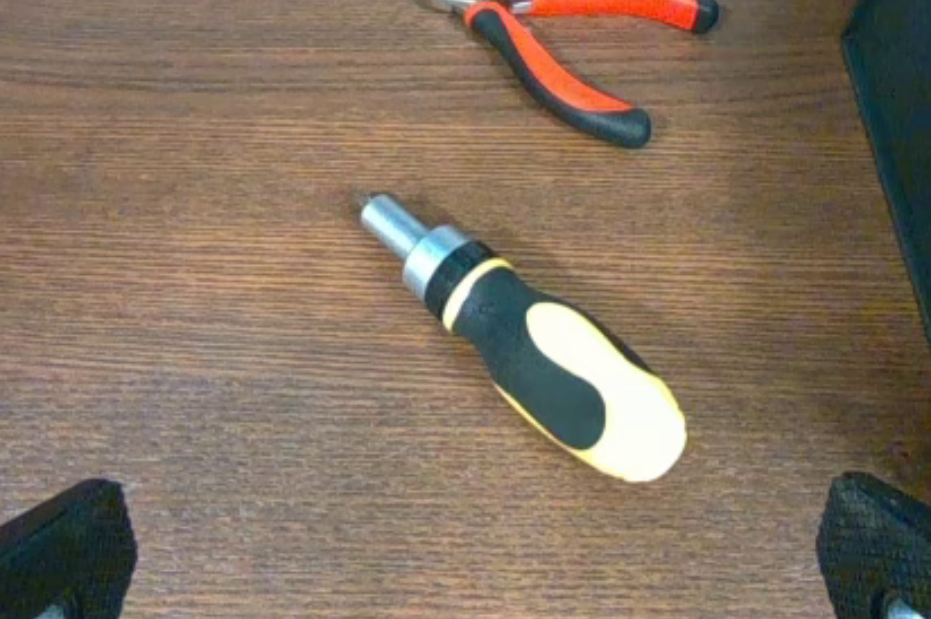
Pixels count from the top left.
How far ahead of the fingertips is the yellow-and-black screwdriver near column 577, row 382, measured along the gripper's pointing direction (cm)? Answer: 7.1 centimetres.
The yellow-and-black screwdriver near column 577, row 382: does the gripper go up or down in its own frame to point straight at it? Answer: Down.
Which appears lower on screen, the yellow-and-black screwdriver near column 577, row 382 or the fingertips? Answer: The fingertips.
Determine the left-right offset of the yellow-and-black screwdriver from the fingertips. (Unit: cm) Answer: 2.3 centimetres to the right.
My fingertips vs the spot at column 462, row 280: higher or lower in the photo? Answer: Lower.
